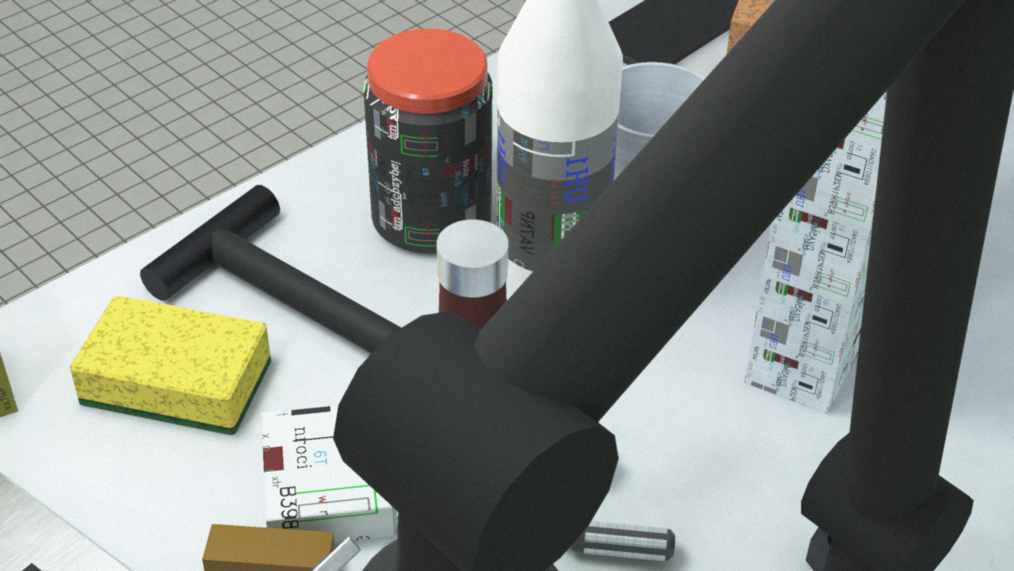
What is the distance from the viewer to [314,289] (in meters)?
1.022

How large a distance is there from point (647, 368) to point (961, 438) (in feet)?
0.662

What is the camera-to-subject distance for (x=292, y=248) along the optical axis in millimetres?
1089

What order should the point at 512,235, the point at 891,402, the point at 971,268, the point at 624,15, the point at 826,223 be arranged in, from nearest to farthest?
the point at 971,268, the point at 891,402, the point at 826,223, the point at 512,235, the point at 624,15

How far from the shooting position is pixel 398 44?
3.385ft

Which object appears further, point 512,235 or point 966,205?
point 512,235

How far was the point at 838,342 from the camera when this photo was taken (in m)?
0.939

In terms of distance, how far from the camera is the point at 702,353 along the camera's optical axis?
1020 millimetres

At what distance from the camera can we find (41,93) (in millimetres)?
2375

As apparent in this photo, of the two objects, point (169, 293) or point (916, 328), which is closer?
point (916, 328)

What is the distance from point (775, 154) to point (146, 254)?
2.388 feet

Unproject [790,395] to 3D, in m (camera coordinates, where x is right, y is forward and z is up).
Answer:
(0.181, 0.987, -0.070)

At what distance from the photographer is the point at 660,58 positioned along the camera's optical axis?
1248 millimetres

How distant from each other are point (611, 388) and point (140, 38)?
218.9 cm

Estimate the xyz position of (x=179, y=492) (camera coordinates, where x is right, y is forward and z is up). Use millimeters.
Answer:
(-197, 930, -125)

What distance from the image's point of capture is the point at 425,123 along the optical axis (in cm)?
100.1

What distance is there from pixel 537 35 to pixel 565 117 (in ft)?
0.174
